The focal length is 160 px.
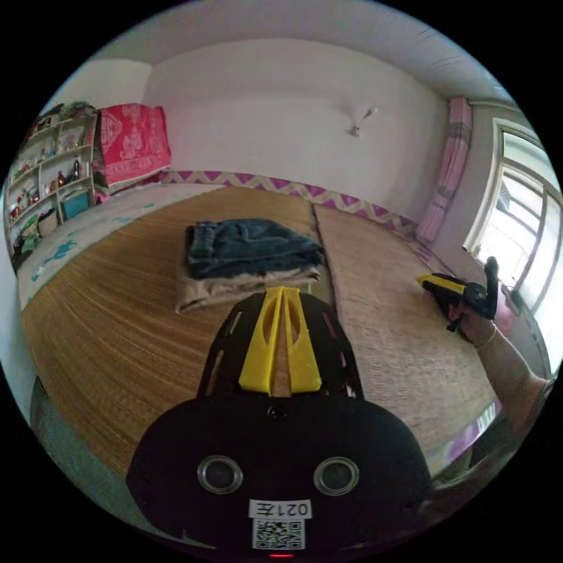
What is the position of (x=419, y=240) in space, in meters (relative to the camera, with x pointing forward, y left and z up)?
(1.550, -1.610, 0.554)

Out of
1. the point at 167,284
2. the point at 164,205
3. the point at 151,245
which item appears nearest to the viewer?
the point at 167,284

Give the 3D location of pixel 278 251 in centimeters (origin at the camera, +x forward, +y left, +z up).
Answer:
(44.6, 1.6, 9.6)

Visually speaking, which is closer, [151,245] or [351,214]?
[151,245]

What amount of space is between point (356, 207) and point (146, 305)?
78.46 inches

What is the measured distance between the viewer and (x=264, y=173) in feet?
4.95

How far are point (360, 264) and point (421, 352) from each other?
1.494 ft

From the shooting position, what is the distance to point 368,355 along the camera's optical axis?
356 millimetres

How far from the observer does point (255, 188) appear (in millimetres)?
1595

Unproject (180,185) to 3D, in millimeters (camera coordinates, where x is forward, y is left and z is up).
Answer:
(1427, 1165, 1139)

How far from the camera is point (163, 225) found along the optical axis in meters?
0.64

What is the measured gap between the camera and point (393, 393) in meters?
0.28

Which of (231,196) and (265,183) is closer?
(231,196)

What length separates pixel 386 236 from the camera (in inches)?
50.98

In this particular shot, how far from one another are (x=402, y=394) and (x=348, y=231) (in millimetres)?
1021

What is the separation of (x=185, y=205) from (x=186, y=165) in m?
1.10

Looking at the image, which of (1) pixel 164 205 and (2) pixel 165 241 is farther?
(1) pixel 164 205

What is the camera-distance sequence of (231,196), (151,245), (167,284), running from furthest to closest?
(231,196) > (151,245) > (167,284)

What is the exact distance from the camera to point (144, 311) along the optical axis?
11.76 inches

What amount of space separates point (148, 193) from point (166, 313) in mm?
1603

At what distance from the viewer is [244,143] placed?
1295 mm

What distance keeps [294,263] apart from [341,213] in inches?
53.71

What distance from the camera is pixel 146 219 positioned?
67.8cm
